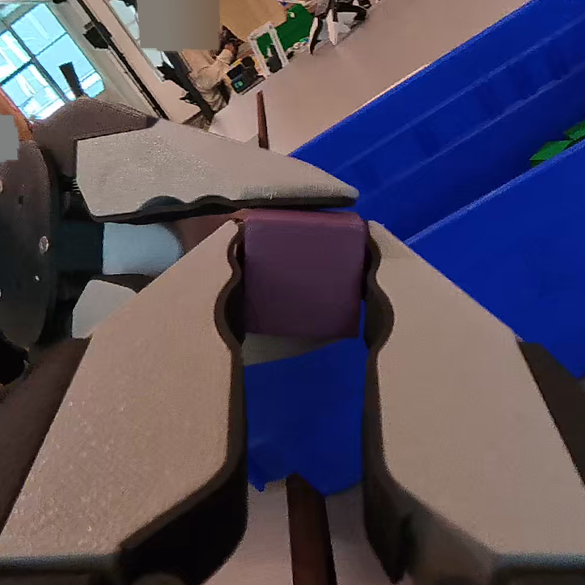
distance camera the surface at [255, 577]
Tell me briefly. Roughly 26.4 cm.
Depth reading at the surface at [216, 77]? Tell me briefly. I'd estimate 351.1 cm.
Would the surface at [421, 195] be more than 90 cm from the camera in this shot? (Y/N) N
